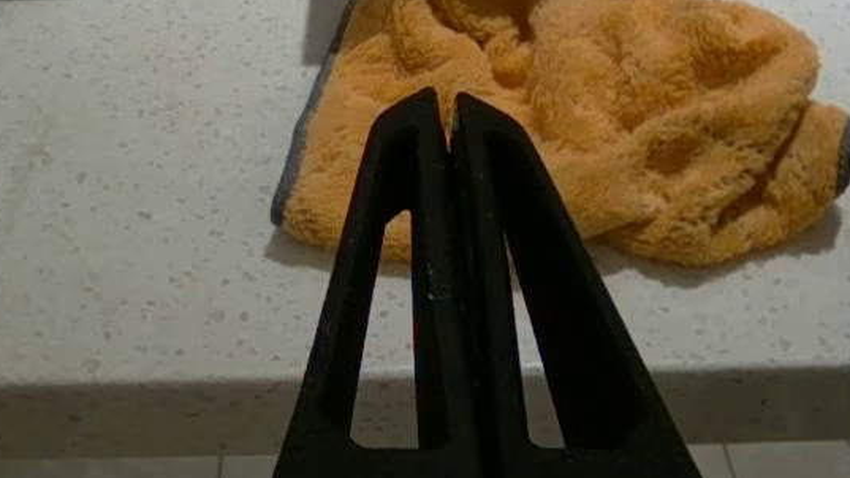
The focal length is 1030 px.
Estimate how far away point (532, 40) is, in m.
0.383
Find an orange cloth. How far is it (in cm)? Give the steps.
Location: (648, 73)
Edge pixels: (325, 82), (835, 108)
Span in the image = sqrt((835 - 325)^2 + (108 - 82)^2) = 511 px
Physical span ≈ 17.3 cm
Depth = focal length * physical span / span in the image = 1030 * 17.3 / 511 = 34.9 cm
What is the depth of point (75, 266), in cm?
32.0
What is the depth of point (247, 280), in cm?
31.5
